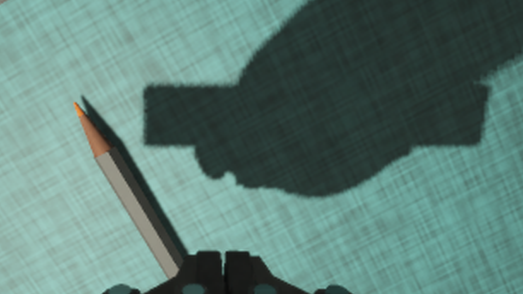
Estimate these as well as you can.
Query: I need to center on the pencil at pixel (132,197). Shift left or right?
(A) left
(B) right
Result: (A) left
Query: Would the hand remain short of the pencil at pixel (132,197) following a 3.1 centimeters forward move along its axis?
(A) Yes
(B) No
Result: (A) Yes
